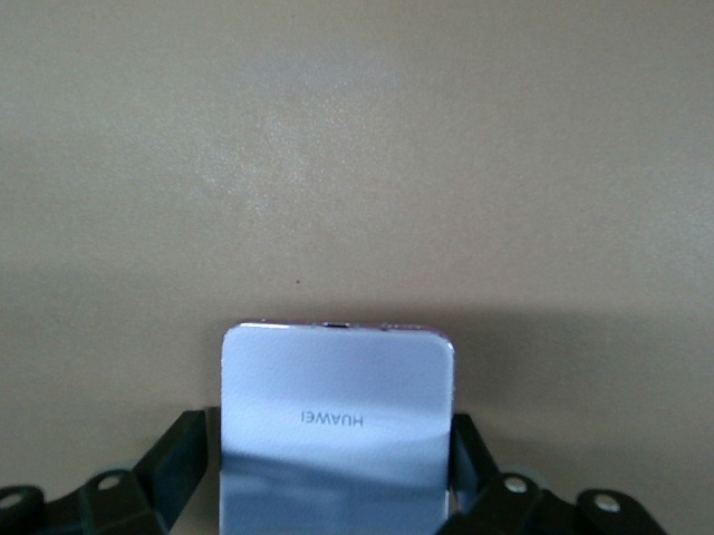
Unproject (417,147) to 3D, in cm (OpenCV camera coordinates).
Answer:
(2.0, -4.2, 15.0)

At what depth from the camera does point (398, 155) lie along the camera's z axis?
0.151 metres

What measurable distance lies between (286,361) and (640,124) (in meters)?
0.144

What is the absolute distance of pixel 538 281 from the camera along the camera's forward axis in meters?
0.150

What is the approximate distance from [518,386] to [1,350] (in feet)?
0.616

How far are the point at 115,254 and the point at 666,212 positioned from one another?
0.639 ft

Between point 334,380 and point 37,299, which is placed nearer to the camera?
point 334,380

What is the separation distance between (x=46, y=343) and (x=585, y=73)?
0.215m

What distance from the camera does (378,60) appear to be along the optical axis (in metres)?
0.150

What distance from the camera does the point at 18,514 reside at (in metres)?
0.095

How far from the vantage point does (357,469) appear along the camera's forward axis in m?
0.136

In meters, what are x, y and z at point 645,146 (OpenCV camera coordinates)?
(0.098, -0.042, 0.147)

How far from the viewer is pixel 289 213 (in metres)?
0.152

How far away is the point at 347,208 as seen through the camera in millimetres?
152

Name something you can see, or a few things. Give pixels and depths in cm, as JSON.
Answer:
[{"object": "phone", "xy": [335, 429], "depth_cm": 13.7}]

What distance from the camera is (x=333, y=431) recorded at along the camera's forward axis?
0.137 m
